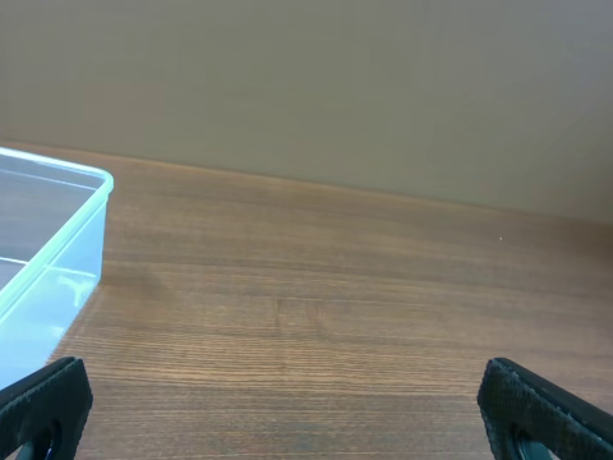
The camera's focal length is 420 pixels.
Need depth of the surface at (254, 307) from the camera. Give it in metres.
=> Roughly 0.37m.
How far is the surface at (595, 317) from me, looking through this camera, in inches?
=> Roughly 19in from the viewpoint.
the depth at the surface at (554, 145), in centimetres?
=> It's about 69cm away.
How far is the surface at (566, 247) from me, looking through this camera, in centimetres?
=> Estimated at 65cm.
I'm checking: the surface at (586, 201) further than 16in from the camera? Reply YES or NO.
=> YES
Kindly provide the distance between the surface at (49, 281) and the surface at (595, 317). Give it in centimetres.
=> 55cm or so.
